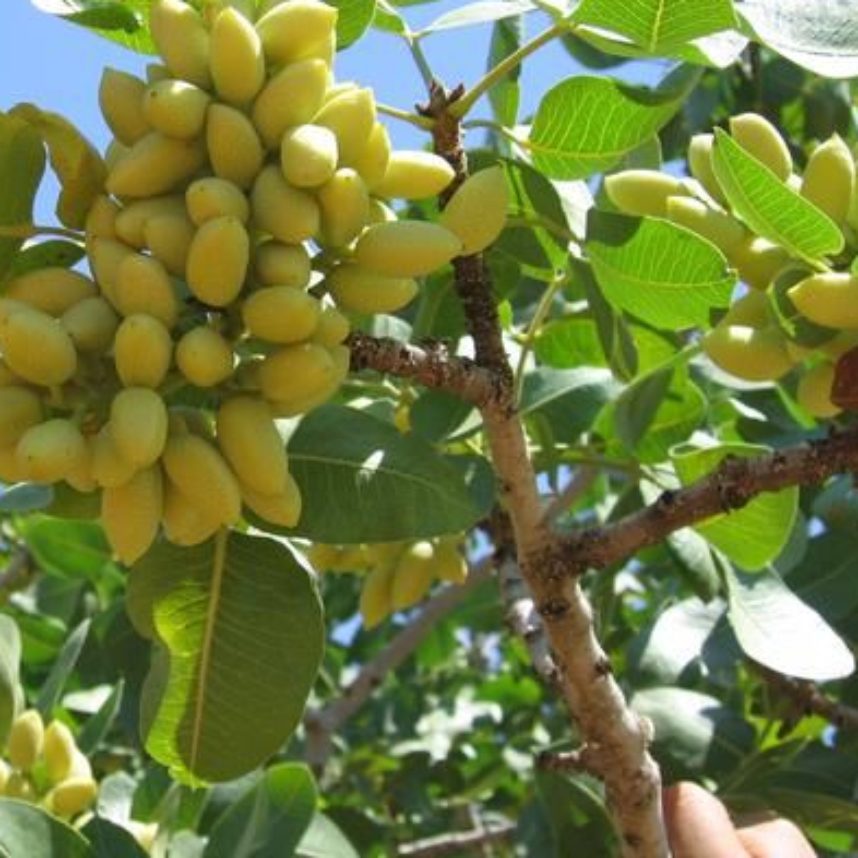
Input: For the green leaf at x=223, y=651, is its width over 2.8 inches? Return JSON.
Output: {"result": false}
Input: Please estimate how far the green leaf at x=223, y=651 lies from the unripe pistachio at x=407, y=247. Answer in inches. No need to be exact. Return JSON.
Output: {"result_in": 4}
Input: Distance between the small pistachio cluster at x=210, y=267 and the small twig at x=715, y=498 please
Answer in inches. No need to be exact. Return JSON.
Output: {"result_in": 6}
